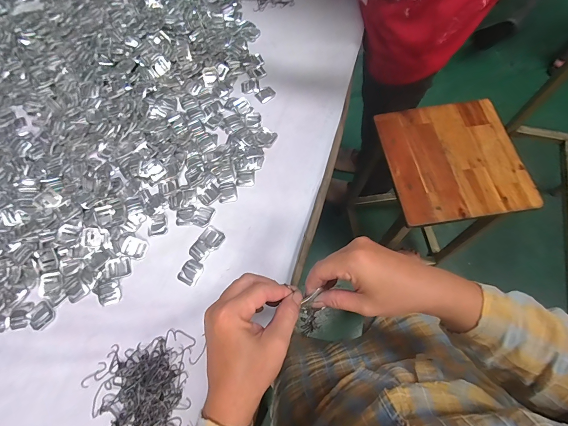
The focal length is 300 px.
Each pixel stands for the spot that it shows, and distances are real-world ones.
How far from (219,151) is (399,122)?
463mm

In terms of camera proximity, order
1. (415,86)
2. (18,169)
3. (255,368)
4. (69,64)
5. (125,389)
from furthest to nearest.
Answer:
(415,86) > (69,64) > (18,169) > (125,389) > (255,368)

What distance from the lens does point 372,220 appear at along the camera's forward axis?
113.1cm

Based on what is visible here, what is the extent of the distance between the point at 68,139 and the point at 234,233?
1.174 ft

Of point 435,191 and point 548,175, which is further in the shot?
point 548,175

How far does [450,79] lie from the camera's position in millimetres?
1479

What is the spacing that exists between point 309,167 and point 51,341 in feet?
1.482

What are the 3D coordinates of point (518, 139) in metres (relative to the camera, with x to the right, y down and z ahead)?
(0.854, -0.267, 1.092)

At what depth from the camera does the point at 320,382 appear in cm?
48.0

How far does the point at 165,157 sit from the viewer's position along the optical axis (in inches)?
20.26

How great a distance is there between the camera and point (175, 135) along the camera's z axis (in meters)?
0.532

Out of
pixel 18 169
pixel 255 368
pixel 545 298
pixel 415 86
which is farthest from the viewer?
pixel 545 298

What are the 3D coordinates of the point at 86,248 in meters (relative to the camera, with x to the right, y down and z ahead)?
(-0.300, 0.055, 0.457)

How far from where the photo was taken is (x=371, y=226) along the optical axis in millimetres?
1136

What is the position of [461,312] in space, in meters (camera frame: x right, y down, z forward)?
(0.152, 0.085, 0.256)

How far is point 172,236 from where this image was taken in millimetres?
472

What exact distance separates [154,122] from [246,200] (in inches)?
9.33

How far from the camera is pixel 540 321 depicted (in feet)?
0.852

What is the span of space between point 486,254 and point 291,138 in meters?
1.011

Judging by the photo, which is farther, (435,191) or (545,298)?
(545,298)

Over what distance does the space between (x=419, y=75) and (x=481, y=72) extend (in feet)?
3.770

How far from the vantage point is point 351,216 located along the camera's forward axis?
1133mm

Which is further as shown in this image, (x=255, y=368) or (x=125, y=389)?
(x=125, y=389)
